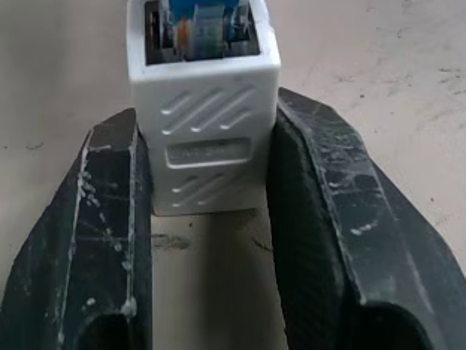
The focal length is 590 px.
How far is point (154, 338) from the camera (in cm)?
8.4
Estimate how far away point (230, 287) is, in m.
0.090
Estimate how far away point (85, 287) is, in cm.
6.1
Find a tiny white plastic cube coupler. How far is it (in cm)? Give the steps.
Location: (208, 109)
Edge pixels: (136, 108), (276, 96)
Size in pixels = √((276 − 136)² + (108 − 96)²) = 141 px
Actual size ≈ 1.9 cm
Distance from the camera = focal length × actual size / size in pixels = 590 × 1.9 / 141 = 8.0 cm
